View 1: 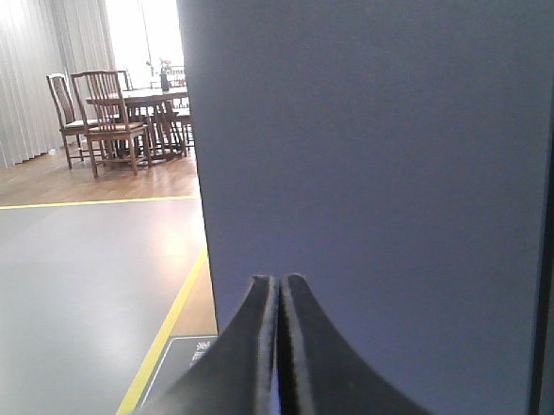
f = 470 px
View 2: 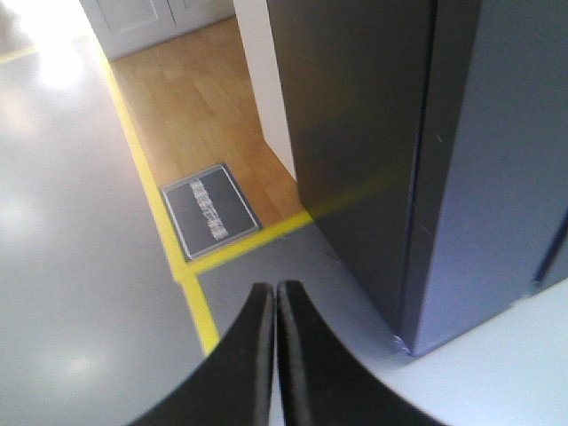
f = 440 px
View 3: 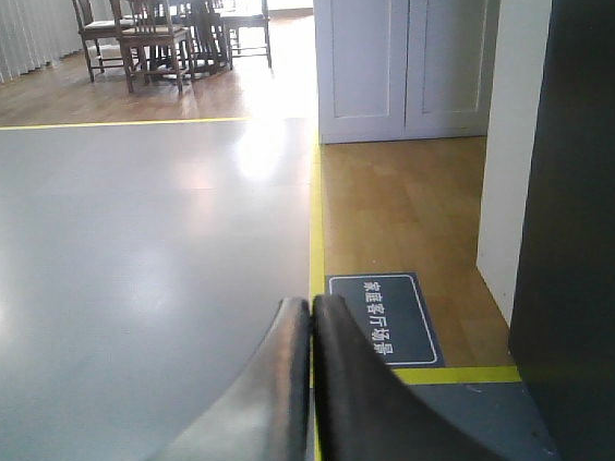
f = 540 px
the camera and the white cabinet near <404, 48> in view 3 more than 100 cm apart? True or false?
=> true
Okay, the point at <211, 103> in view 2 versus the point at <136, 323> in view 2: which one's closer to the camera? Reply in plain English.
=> The point at <136, 323> in view 2 is nearer the lens.
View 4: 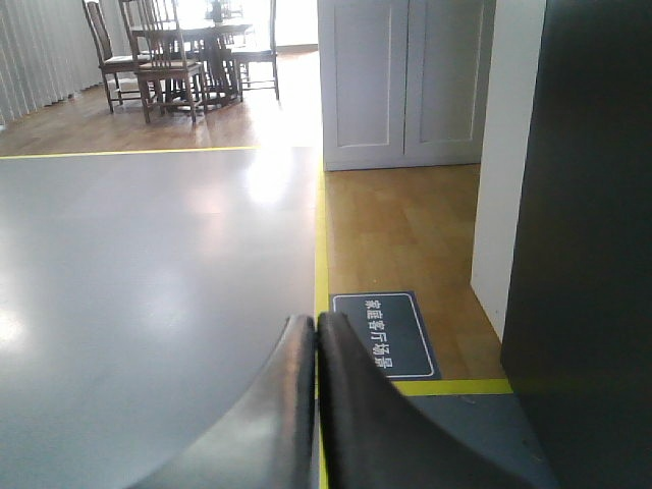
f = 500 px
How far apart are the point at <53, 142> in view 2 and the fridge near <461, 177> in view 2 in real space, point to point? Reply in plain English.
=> It comes to 204.8 cm.
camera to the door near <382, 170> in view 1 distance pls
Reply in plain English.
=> Looks like 48.7 cm.
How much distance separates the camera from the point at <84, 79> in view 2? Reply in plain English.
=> Close to 256.6 cm.
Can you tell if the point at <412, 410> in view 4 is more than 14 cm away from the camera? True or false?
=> false
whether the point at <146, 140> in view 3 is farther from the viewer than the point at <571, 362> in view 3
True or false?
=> true
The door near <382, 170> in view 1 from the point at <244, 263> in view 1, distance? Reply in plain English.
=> 18.4 cm
